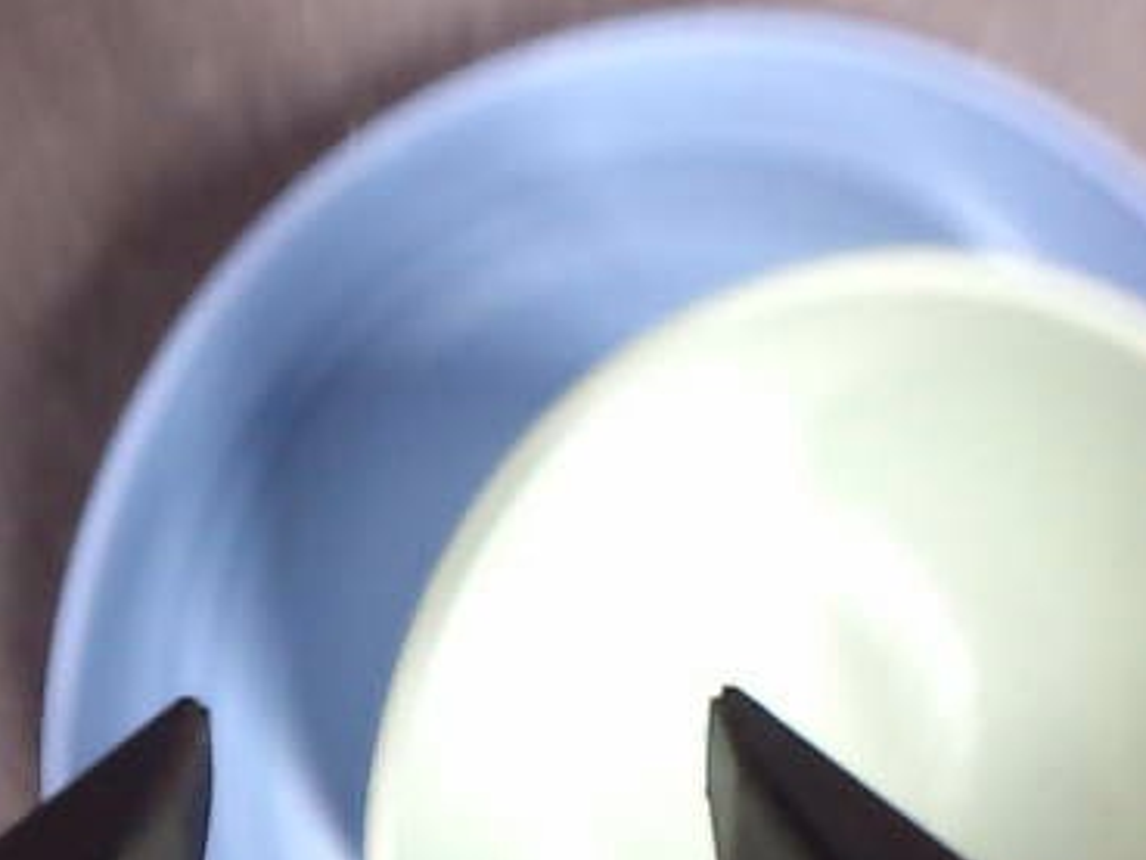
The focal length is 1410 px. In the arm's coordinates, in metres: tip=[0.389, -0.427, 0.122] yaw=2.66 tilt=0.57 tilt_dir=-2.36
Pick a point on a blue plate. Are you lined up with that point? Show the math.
Blue plate: pixel (256, 554)
Going straight down, the gripper lands at: (415, 720)
Gap right in the image ~ -0.016 m
Gap up in the image ~ 0.021 m
Image right, in the arm's axes = (cos(yaw), sin(yaw)) = (cos(2.66), sin(2.66)) = (-0.886, 0.463)
Image up, in the arm's axes = (-sin(yaw), cos(yaw)) = (-0.463, -0.886)
Move = gap right * image right + gap up * image up = -0.016 * (-0.886, 0.463) + 0.021 * (-0.463, -0.886) = (0.004, -0.026) m
Target = tip + move = (0.389, -0.427) + (0.004, -0.026) = (0.393, -0.453) m
Length of the move = sqrt(0.004**2 + (-0.026)**2) = 0.026 m
Lined up (within 0.02 m)? 0.026 >= 0.02, so no
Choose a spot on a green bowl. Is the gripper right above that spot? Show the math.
Green bowl: pixel (911, 672)
Going straight down, the gripper lands at: (415, 720)
Gap right in the image ~ 0.086 m
Gap up in the image ~ 0.004 m
Image right, in the arm's axes = (cos(yaw), sin(yaw)) = (cos(2.66), sin(2.66)) = (-0.886, 0.463)
Image up, in the arm's axes = (-sin(yaw), cos(yaw)) = (-0.463, -0.886)
Move = gap right * image right + gap up * image up = 0.086 * (-0.886, 0.463) + 0.004 * (-0.463, -0.886) = (-0.078, 0.036) m
Target = tip + move = (0.389, -0.427) + (-0.078, 0.036) = (0.311, -0.391) m
Length of the move = sqrt((-0.078)**2 + 0.036**2) = 0.086 m
Lined up (within 0.02 m)? 0.086 >= 0.02, so no
